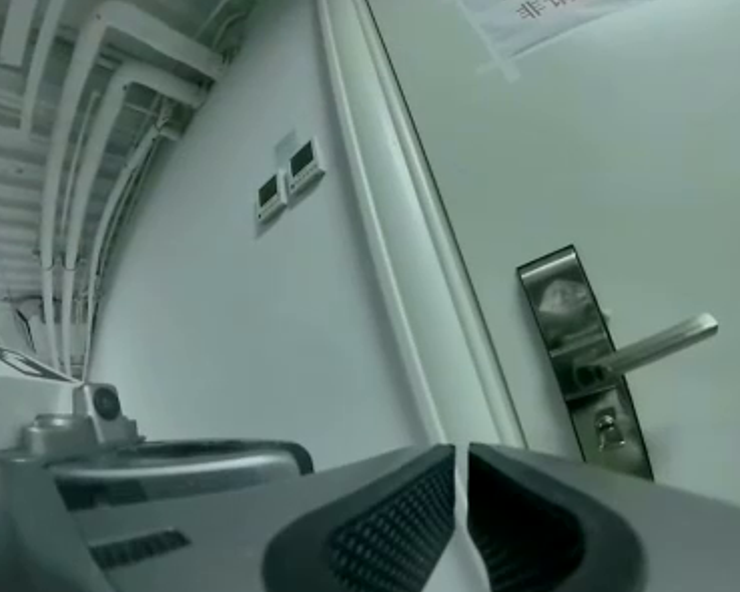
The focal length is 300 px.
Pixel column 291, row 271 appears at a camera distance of 56.9 cm.
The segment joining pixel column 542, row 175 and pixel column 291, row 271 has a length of 44.4 cm.
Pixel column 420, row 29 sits 41.9 cm from the camera.
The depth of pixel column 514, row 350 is 30.9 cm.
